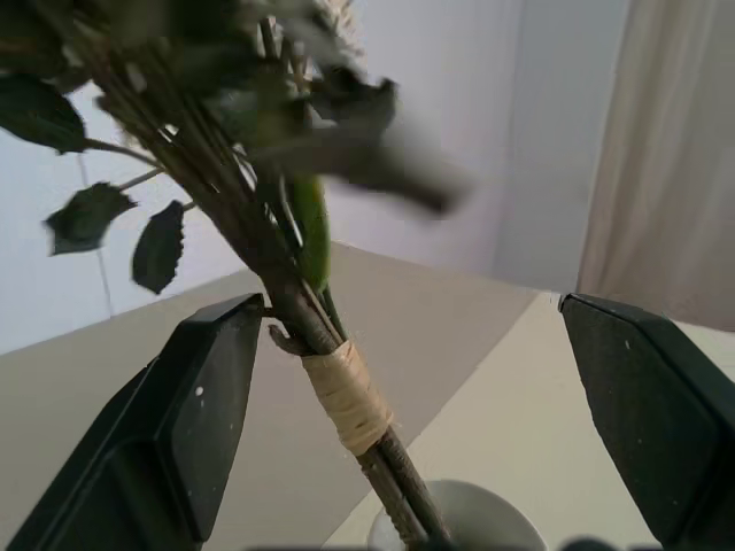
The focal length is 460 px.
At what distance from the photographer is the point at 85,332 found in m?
0.508

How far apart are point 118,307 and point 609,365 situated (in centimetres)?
56.8

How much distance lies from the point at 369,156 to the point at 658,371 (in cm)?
6.0

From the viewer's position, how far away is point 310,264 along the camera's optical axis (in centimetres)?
10.2

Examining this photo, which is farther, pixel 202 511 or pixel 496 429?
pixel 496 429

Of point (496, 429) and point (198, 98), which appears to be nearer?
point (198, 98)

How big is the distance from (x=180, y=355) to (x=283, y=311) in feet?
0.114

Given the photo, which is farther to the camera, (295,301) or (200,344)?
(295,301)

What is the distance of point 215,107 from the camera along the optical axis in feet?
0.287

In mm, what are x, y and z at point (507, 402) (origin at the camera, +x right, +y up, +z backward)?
(129, -116, -418)

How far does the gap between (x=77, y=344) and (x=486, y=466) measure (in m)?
0.434

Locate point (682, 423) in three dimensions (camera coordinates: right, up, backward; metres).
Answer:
(0.046, -0.021, -0.064)

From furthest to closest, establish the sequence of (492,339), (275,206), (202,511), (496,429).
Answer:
(492,339) > (496,429) > (275,206) > (202,511)

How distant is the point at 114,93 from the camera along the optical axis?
8.6 cm

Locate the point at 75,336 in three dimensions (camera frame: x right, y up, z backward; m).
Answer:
(-0.326, -0.067, -0.499)

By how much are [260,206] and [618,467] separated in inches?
3.38

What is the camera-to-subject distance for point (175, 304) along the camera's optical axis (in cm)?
58.4

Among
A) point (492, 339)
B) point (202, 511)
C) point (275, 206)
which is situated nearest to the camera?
point (202, 511)

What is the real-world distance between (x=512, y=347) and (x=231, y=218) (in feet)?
1.545

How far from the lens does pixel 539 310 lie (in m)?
0.609

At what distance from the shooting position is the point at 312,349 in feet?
0.359

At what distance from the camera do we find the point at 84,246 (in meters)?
0.110

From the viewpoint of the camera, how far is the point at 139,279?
0.394 ft
